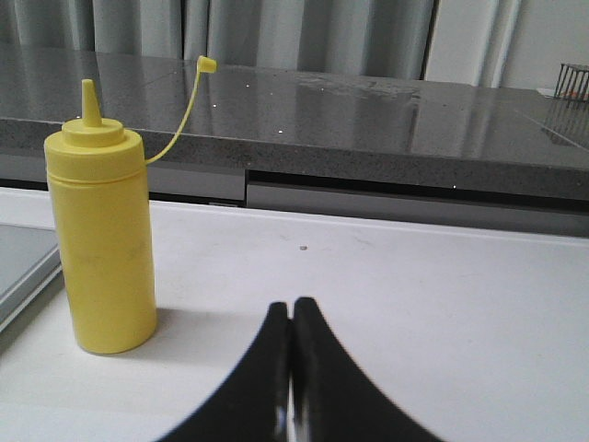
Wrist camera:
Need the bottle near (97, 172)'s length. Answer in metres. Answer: 0.200 metres.
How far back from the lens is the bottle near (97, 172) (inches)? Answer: Maybe 11.3 inches.
